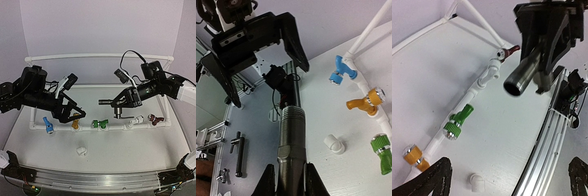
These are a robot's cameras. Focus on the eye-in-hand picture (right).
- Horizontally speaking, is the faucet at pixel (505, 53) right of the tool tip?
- no
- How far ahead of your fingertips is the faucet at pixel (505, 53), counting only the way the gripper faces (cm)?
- about 40.3 centimeters
